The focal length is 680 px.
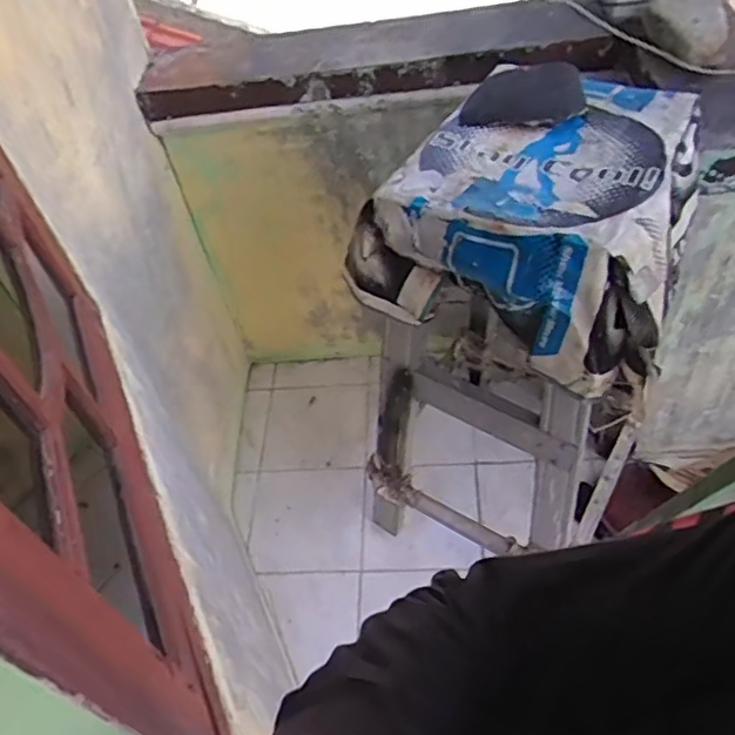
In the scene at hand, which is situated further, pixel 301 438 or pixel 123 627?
pixel 301 438

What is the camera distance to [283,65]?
156.3cm

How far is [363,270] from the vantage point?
3.529ft

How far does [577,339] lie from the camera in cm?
90.7

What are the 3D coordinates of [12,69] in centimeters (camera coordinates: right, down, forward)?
(-53.8, -45.1, 102.5)

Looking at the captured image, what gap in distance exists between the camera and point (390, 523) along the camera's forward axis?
1704 millimetres

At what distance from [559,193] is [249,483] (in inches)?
48.32

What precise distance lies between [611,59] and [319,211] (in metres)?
0.748

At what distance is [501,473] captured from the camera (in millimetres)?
1728

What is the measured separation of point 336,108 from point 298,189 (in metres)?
0.263

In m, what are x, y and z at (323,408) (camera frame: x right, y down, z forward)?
(-0.127, 0.117, 1.951)

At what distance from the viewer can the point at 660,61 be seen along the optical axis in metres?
1.174

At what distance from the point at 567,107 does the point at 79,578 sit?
3.292ft

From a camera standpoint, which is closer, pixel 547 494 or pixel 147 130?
pixel 547 494

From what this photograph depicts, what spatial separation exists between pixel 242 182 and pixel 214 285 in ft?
1.136

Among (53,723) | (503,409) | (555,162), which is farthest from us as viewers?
(503,409)

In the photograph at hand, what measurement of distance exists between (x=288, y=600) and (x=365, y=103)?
1.155 m

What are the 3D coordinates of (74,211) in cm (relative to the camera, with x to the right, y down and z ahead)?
(-52.2, -27.7, 120.7)

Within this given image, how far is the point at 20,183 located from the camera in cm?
94.1

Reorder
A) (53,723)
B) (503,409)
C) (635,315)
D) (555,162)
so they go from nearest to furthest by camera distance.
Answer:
(53,723) < (635,315) < (555,162) < (503,409)

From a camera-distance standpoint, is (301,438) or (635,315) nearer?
(635,315)

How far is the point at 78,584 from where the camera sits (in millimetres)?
441

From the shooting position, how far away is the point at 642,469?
5.193 feet
